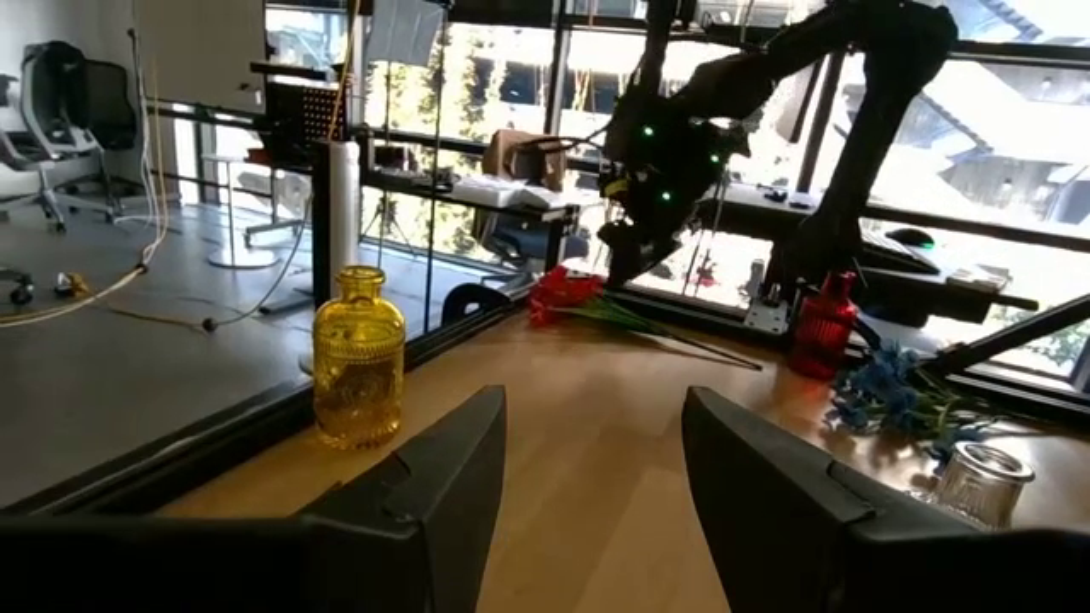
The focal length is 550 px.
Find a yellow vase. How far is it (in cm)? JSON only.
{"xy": [360, 360], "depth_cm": 37.3}
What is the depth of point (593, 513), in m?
0.373
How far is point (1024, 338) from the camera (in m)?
0.622
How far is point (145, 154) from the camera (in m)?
3.802
